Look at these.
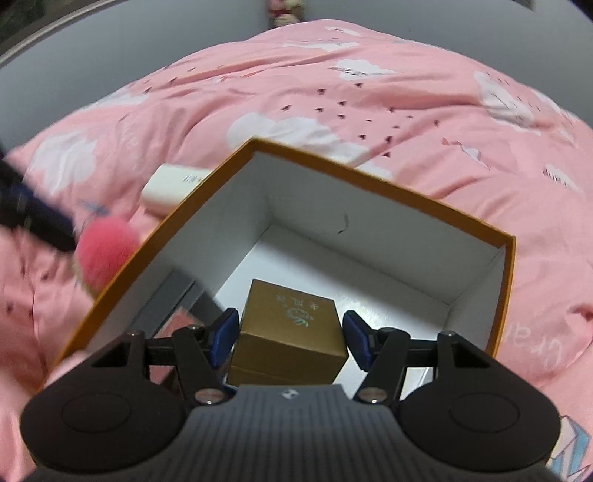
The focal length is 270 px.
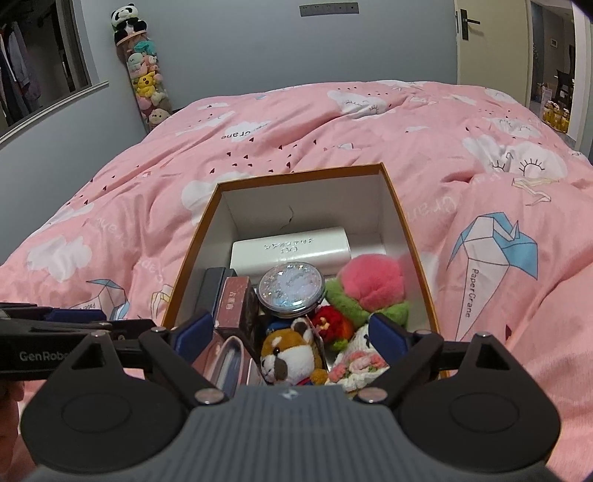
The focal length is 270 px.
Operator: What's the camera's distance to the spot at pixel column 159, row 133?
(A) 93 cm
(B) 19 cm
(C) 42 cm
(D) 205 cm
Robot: A
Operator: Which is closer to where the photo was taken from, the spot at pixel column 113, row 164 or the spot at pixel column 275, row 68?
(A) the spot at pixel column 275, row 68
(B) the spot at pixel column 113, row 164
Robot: B
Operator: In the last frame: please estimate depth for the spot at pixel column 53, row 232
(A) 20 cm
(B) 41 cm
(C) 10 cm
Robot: B
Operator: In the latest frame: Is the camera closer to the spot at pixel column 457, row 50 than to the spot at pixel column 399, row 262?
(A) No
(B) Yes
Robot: A
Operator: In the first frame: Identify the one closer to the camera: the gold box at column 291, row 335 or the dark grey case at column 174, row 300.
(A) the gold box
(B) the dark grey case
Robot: A
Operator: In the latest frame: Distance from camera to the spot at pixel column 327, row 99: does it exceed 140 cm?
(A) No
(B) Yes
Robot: A
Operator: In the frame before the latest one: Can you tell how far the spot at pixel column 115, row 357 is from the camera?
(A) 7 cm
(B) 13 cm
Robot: A
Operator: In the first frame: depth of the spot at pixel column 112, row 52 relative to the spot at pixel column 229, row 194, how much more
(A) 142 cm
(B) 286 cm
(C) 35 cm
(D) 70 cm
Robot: D
